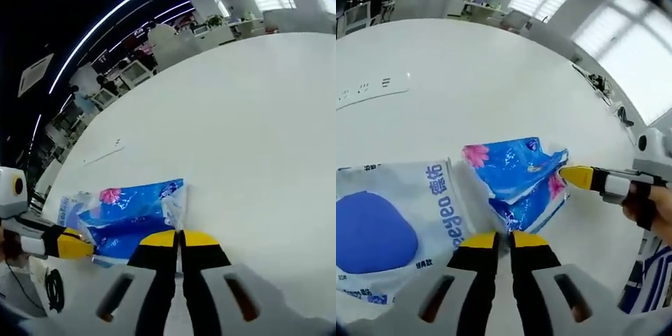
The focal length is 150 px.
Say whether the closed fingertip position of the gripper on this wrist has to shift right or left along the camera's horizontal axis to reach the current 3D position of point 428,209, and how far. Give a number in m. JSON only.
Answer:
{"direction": "left", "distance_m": 0.062}

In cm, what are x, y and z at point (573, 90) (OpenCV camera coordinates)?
(25.2, -28.2, 44.3)

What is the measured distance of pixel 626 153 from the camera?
0.495 meters

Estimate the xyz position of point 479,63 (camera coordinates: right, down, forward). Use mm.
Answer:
(-54, -225, 257)

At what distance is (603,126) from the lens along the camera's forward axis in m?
0.443

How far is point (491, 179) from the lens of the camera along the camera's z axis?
0.120m

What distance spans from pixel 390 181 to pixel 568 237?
0.221 meters

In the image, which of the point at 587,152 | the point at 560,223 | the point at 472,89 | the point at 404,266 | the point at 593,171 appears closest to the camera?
the point at 404,266

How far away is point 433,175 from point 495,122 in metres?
0.117

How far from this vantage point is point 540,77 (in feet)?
1.158

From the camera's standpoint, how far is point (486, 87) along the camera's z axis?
0.227 m

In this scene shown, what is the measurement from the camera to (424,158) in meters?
0.138

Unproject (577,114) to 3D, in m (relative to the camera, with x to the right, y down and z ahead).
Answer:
(0.202, -0.147, 0.352)

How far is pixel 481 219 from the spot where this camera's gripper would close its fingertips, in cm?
2.6

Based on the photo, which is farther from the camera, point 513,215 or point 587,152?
point 587,152

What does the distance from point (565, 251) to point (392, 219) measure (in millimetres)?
204

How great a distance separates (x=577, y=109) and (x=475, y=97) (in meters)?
0.317

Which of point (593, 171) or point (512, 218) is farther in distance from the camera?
point (593, 171)

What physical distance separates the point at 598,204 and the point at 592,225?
0.053 meters

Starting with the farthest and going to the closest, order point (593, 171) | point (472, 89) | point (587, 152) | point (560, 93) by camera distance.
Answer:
point (560, 93) → point (587, 152) → point (472, 89) → point (593, 171)

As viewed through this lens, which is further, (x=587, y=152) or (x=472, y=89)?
(x=587, y=152)

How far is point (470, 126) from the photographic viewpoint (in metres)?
0.180

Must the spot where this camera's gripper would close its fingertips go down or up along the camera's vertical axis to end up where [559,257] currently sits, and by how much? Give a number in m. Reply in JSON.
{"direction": "down", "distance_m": 0.069}

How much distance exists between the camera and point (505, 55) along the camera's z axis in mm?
337

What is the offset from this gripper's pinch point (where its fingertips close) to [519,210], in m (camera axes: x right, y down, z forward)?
(0.016, -0.012, -0.001)

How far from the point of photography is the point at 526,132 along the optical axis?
22.1 centimetres

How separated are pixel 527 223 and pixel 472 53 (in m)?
0.365
